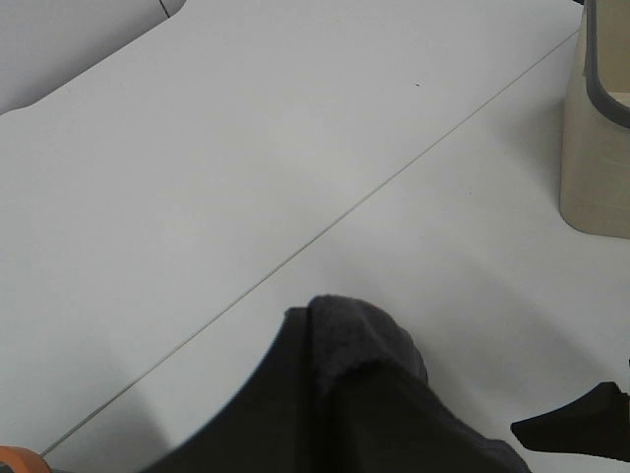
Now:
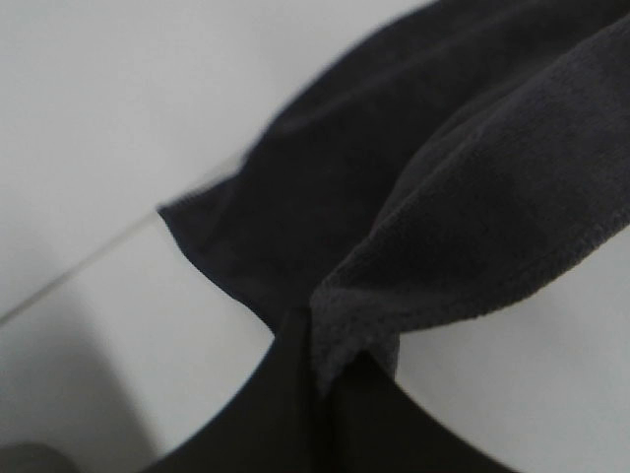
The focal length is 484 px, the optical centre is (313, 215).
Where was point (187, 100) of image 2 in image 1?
[202, 271]
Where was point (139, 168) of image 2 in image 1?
[174, 311]
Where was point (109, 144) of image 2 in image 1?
[157, 298]
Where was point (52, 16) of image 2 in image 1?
[122, 224]
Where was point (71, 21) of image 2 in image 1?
[133, 227]
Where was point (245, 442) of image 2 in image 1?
on the gripper
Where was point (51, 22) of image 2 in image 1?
[121, 228]
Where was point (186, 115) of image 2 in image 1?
[202, 280]
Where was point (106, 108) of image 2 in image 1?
[155, 278]
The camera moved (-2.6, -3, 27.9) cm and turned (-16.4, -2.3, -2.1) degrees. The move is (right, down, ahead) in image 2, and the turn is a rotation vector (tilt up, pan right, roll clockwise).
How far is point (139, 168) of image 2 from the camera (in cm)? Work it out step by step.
Match in image 1: (174, 311)
Lens distortion: small
With the camera's turn undone = (174, 311) rotated by (16.4, 2.3, 2.1) degrees = (196, 166)
Disparity in x = 196 - 139 = 57 px
Pixels from centre = 196 - 313 = -117 px
Depth = (focal length * move right - pixels from centre * move ahead) / disparity = (484 * (-2.6) - (-117) * 27.9) / 57 = (-1258.4 - (-3264.3)) / 57 = 2005.9 / 57 = 35.2 cm
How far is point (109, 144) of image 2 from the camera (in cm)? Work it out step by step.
Match in image 1: (157, 298)
Lens distortion: small
With the camera's turn undone = (157, 298) rotated by (16.4, 2.3, 2.1) degrees = (179, 153)
Disparity in x = 179 - 109 = 70 px
Pixels from centre = 179 - 313 = -134 px
Depth = (focal length * move right - pixels from centre * move ahead) / disparity = (484 * (-2.6) - (-134) * 27.9) / 70 = (-1258.4 - (-3738.6)) / 70 = 2480.2 / 70 = 35.4 cm
